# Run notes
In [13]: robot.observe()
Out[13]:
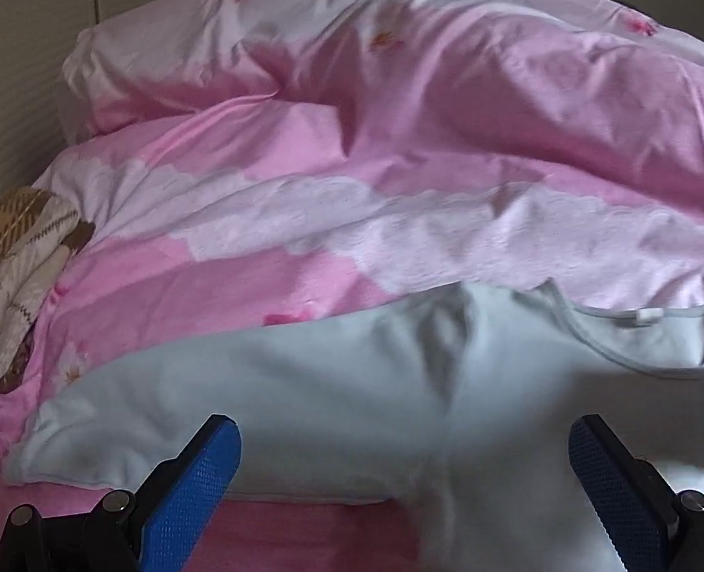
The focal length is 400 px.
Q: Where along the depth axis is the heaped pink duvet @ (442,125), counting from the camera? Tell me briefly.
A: Depth: 39.7 cm.
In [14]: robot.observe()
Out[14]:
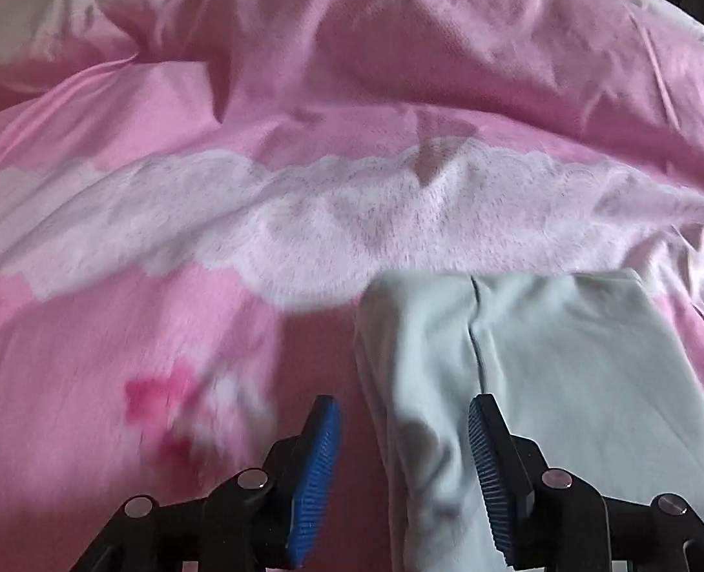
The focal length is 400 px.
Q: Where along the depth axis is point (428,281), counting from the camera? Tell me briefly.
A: 17.0 cm, roughly.
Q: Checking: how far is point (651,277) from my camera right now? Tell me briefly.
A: About 22.3 cm.
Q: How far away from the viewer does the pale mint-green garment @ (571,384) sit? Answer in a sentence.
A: It's 14.7 cm away.
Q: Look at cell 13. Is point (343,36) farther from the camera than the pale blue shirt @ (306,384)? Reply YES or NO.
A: YES
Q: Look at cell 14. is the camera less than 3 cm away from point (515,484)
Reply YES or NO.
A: NO
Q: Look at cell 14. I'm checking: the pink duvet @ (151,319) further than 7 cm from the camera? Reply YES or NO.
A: YES
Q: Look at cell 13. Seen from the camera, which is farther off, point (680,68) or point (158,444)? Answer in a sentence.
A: Point (680,68) lies farther out.
